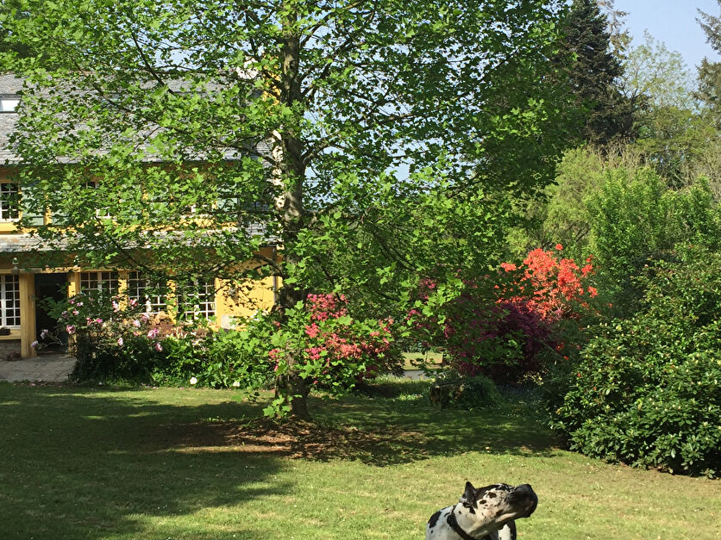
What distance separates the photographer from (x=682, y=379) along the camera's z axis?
12.9 metres

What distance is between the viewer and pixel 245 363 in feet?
43.7

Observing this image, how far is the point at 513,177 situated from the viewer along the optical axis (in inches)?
558

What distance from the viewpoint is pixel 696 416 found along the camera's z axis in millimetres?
12932

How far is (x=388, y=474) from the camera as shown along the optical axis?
12.8 m

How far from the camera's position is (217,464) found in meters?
13.2

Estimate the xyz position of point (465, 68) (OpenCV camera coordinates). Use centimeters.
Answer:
(154, -296, 1431)

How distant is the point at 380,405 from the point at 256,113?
9.57m

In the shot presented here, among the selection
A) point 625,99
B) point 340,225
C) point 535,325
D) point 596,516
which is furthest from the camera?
point 625,99

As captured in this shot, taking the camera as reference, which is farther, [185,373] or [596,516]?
[185,373]

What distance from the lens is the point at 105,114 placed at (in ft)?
46.7

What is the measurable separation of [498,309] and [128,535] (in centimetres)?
778

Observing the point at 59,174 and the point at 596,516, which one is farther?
the point at 59,174

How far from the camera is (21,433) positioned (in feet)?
49.4

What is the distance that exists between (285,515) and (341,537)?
1.20m

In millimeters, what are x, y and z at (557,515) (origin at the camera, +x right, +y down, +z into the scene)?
(2049, 2553, 10430)

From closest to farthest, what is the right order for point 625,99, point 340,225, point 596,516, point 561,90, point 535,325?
point 596,516, point 340,225, point 561,90, point 535,325, point 625,99

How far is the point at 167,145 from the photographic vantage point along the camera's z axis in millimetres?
12922

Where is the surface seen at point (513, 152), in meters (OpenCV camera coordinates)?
(2.13, -1.65, 13.69)

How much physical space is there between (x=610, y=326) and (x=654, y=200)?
18329 mm

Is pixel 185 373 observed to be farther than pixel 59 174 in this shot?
Yes

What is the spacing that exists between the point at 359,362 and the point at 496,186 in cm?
334

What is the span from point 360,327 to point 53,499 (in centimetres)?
424
